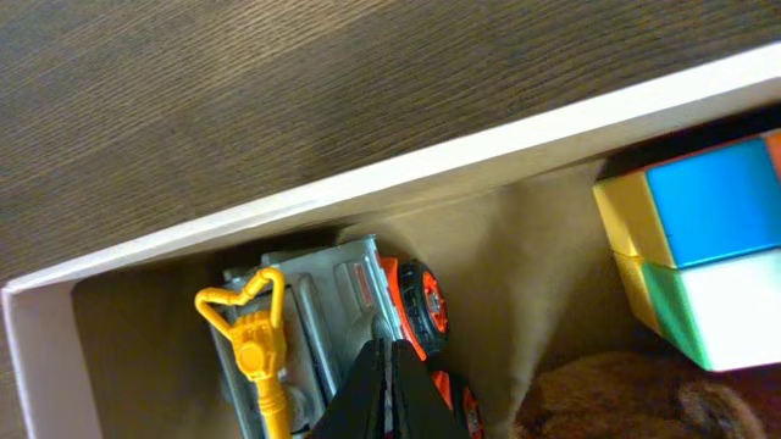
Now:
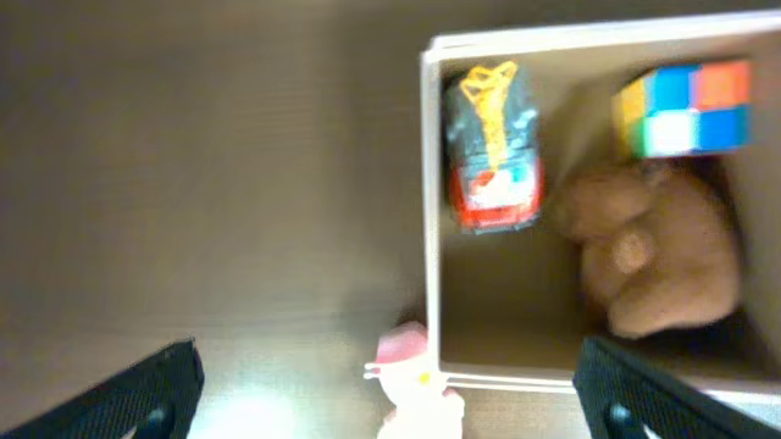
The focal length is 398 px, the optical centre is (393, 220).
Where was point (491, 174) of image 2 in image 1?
out of view
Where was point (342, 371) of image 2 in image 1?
out of view
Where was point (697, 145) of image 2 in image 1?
out of view
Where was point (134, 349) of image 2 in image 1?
out of view
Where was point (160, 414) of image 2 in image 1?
on the gripper
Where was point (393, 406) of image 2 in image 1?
out of view
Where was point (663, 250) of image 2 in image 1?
out of view
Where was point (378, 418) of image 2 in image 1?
out of view
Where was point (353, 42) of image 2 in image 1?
[145, 199]
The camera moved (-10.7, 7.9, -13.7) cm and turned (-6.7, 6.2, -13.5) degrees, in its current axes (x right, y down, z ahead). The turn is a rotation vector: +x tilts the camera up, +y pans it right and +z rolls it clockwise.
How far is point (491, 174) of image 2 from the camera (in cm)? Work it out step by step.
In image 1: out of view, so can't triangulate
Depth by eye ≈ 23.8 cm
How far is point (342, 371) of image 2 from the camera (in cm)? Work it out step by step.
In image 1: out of view, so can't triangulate
Depth by eye ≈ 34.4 cm
